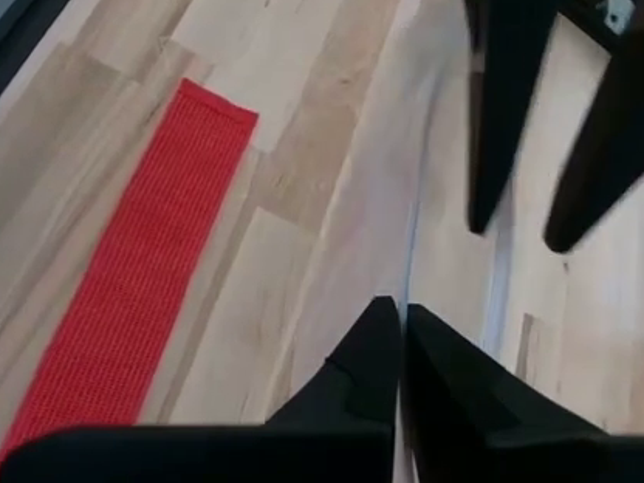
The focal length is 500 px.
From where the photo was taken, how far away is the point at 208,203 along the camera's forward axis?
0.293 metres

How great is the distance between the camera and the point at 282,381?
287 mm

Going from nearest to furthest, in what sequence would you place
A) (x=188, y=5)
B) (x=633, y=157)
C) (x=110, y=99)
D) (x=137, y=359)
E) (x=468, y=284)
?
(x=633, y=157)
(x=137, y=359)
(x=110, y=99)
(x=188, y=5)
(x=468, y=284)

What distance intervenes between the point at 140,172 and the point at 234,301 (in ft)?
0.288

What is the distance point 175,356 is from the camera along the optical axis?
26.7 cm

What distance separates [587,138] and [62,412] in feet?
0.803

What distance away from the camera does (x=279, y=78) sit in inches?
13.14

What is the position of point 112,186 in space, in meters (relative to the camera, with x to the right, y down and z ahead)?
(-0.112, -0.029, 0.274)

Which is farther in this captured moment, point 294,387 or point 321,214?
point 321,214

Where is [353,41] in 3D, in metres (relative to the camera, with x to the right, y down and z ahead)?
(0.024, -0.149, 0.369)

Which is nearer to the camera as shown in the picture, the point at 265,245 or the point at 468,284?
the point at 265,245

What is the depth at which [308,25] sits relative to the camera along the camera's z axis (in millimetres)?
355

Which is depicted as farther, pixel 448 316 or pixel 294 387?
pixel 448 316

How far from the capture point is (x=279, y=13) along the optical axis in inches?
13.64

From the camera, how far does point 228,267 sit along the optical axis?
0.952 ft

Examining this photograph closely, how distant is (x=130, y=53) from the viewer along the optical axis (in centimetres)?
29.5

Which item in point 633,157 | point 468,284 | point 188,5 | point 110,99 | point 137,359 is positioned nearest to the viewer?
point 633,157

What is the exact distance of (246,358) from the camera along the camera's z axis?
282mm

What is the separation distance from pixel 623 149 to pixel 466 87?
33.7cm

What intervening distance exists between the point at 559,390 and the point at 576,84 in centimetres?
29.9

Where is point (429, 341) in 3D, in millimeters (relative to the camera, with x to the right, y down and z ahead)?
(18, 17, 83)

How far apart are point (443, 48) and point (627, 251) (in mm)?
256

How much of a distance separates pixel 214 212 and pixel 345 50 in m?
0.163
